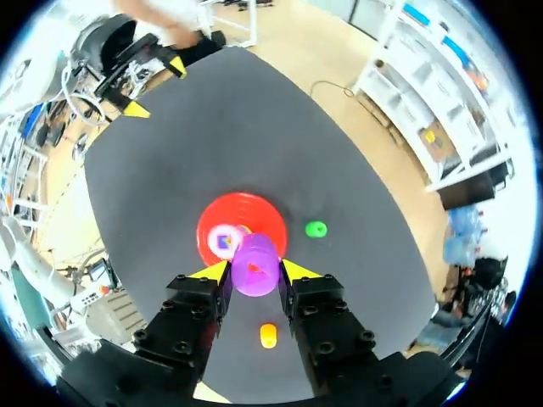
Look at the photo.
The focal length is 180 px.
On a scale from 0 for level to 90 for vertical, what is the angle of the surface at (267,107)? 0 degrees
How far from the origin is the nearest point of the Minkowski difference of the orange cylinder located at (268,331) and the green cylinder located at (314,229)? 19.7 cm
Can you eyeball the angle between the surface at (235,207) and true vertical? 86 degrees
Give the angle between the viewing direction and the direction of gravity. 9 degrees
